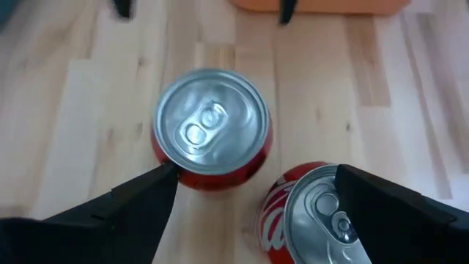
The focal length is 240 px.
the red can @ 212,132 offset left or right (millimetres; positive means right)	-21
